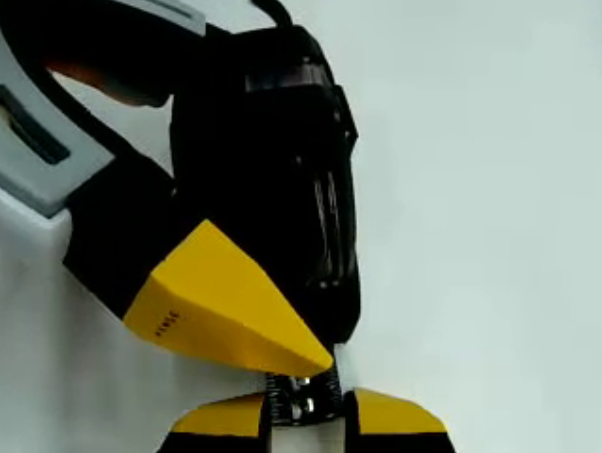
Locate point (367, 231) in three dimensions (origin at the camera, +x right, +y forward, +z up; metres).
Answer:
(0.027, 0.162, -0.002)

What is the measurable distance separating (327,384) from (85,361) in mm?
101

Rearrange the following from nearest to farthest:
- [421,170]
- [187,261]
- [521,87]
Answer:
[187,261] < [421,170] < [521,87]

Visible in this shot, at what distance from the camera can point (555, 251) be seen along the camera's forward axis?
14.6 cm

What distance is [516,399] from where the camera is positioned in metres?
0.119

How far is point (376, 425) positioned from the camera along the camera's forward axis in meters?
0.085

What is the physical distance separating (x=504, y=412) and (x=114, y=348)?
15.0 cm

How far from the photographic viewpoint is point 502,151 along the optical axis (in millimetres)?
175

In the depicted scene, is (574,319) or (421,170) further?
(421,170)

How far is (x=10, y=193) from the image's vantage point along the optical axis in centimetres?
6.1

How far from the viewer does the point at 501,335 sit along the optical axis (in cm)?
13.2

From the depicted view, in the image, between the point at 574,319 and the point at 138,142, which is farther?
the point at 138,142

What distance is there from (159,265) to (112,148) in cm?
2.9

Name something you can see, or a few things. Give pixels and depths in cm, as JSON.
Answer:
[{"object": "case", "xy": [276, 170], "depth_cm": 9.3}]

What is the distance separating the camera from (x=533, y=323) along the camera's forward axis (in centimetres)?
13.2

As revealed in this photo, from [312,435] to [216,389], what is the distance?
0.038 metres

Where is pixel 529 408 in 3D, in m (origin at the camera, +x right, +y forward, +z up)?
(0.081, 0.116, -0.067)

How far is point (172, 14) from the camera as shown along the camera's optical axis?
128 millimetres
